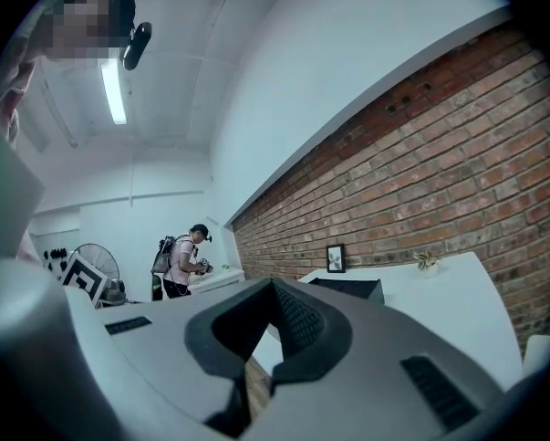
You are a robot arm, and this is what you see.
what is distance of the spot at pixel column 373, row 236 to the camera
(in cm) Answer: 54.5 centimetres
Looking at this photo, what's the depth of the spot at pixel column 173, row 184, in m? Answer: 2.011 metres
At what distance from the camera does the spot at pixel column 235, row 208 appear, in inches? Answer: 60.5 inches
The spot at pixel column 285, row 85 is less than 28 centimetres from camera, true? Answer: no
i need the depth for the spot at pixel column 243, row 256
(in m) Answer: 1.971 metres
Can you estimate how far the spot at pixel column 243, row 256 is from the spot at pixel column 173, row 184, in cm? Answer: 170.5 centimetres
